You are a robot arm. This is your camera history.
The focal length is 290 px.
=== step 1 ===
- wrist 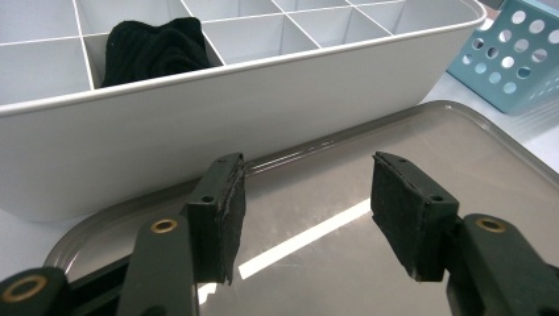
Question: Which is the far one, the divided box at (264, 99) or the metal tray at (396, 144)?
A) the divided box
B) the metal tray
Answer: B

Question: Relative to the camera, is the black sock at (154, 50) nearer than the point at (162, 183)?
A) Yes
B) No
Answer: A

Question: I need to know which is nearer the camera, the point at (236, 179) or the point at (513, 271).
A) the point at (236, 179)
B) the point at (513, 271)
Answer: B

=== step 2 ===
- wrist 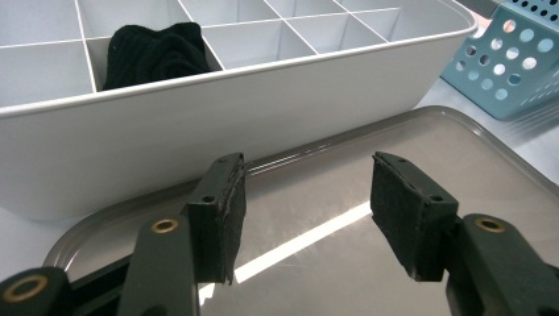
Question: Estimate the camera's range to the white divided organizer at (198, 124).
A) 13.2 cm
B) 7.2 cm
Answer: A

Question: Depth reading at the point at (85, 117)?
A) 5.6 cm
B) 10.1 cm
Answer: B

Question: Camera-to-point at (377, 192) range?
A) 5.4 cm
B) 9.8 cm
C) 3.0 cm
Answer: B

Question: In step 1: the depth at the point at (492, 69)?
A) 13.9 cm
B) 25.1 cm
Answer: B

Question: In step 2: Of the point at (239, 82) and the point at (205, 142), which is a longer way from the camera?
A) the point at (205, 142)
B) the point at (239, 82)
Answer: A

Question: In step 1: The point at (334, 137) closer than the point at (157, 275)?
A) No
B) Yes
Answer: A

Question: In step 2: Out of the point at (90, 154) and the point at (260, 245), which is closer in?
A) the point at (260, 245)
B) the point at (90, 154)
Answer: B

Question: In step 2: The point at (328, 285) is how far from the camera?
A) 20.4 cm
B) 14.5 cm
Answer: B

